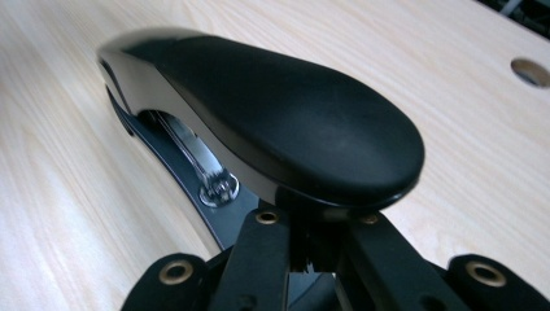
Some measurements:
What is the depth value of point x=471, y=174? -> 23.9 cm, roughly.
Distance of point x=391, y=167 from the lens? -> It's roughly 7.4 cm from the lens.
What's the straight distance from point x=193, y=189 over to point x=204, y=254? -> I'd say 4.3 cm.
